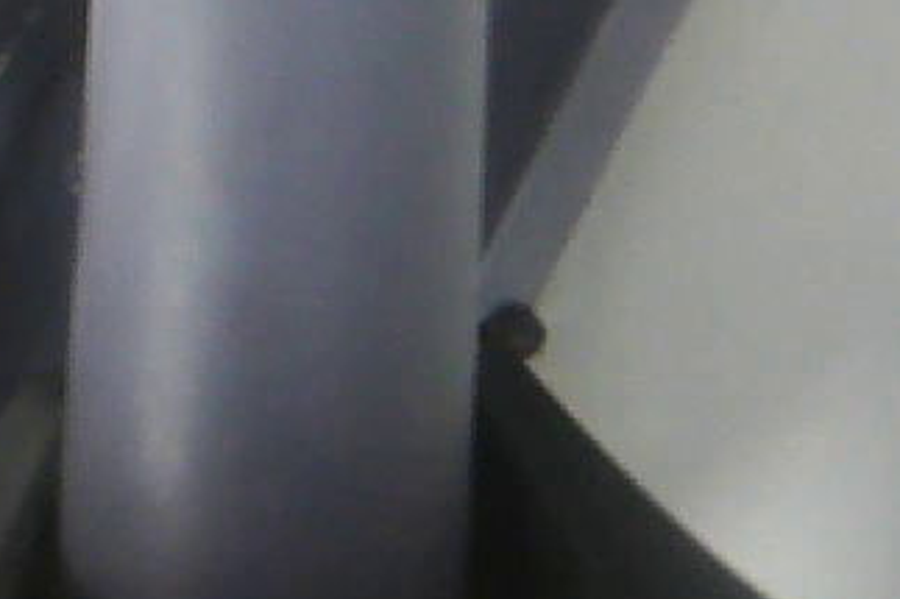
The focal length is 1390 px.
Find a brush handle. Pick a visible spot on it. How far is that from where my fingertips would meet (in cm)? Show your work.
Where the fingertips would meet: at (270, 464), depth: about 12.0 cm
Brush handle: at (285, 179), depth: about 9.0 cm
Forward = object depth - fingertip depth = 9.0 - 12.0 = -3.0 cm
Right of the fingertips: about 0.1 cm
Down from the fingertips: about -2.6 cm
Straight-line distance = sqrt(forward^2 + right^2 + down^2) = sqrt((-3.0)^2 + 0.1^2 + (-2.6)^2) = 4.0 cm
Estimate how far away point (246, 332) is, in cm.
9.0
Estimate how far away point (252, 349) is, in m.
0.090
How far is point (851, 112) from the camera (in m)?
0.165
